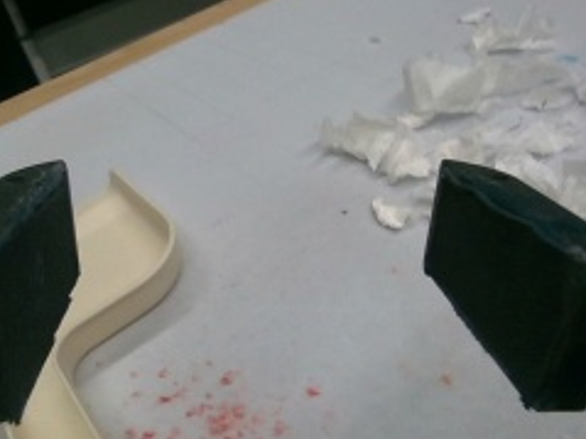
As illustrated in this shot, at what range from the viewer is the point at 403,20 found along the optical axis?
0.418 metres

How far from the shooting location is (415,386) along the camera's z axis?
7.40 inches

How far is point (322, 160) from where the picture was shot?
296 millimetres

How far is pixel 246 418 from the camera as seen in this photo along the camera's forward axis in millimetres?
185

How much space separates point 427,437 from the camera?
0.174 m

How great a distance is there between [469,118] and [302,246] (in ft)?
0.422

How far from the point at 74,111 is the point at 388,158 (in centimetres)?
24.6

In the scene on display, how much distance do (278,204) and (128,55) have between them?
1.041ft

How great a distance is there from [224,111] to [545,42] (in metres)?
0.207

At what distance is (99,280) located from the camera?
9.60 inches

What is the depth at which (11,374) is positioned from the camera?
7.4cm

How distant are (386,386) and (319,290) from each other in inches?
2.01

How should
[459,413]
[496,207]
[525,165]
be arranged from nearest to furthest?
[496,207], [459,413], [525,165]

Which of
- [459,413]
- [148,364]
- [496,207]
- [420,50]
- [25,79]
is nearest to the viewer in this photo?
[496,207]

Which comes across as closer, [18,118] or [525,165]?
[525,165]

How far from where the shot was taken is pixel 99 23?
1.605 m

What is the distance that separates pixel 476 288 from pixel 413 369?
102mm

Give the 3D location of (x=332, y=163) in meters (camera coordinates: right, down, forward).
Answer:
(0.020, -0.030, 0.293)

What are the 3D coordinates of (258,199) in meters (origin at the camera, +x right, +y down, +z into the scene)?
(-0.019, -0.010, 0.277)

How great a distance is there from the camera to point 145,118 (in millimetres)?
365

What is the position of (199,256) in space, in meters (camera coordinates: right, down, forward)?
(-0.045, 0.018, 0.251)

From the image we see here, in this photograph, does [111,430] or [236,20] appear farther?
[236,20]

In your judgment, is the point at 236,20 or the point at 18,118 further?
the point at 236,20
